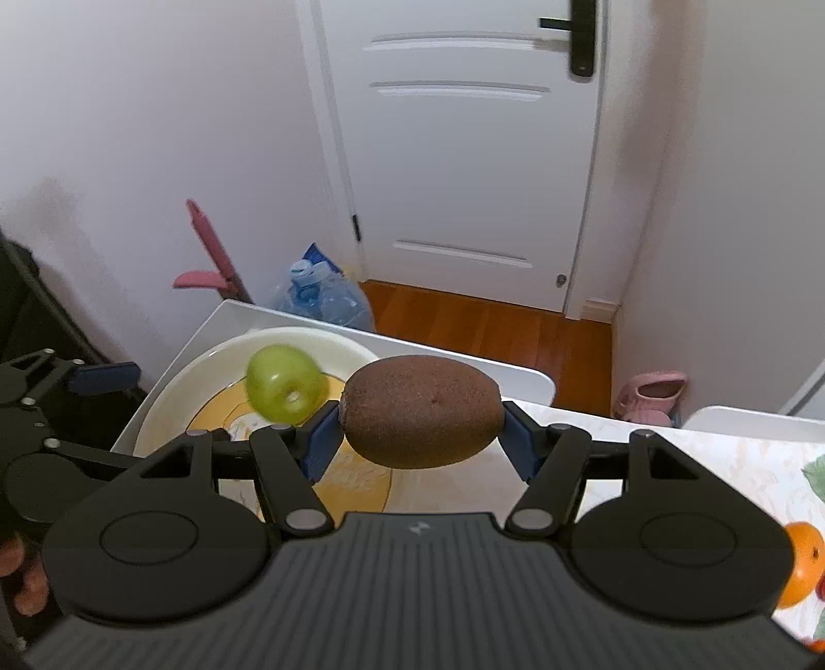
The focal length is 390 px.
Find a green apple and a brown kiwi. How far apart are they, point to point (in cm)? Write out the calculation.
Green apple: pixel (287, 385), depth ≈ 22.7 cm
Brown kiwi: pixel (408, 413), depth ≈ 11.7 cm
Difference across the image ≈ 7.8 cm
Depth difference = 22.7 - 11.7 = 11.0 cm
Straight-line distance = √(difference across the image² + depth difference²) = √(7.8² + 11.0²) = 13.5 cm
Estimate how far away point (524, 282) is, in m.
1.275
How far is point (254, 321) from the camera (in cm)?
29.4
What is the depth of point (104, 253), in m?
0.528
